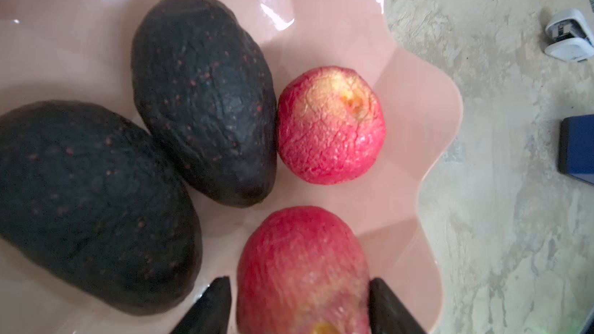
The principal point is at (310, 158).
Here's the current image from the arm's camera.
### Compute the offset of the small red apple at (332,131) from the fingertips (where they meet when closed) in the camera frame, x right, y down, z forward, in centimeters.
(1.5, -6.0, 0.9)

### What translation vector, in centimeters, points from the camera to the dark oval avocado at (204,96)? Axes: x right, y down, z forward.
(-3.5, -2.0, 9.1)

